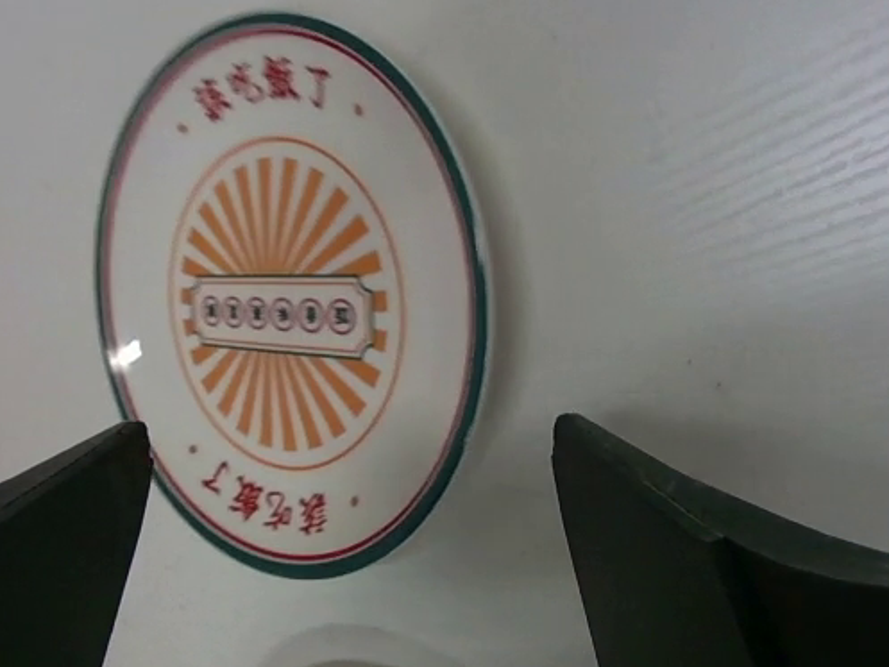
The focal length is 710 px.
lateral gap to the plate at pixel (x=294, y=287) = 2.1 centimeters to the left
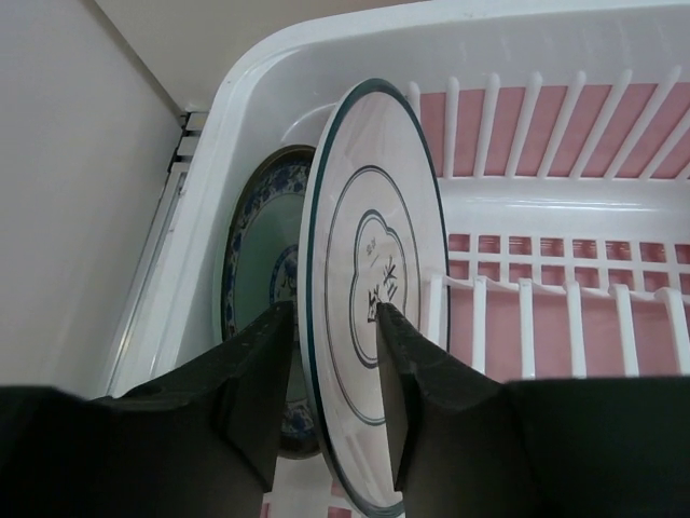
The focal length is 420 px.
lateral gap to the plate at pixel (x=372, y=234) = 1.6 centimeters to the right
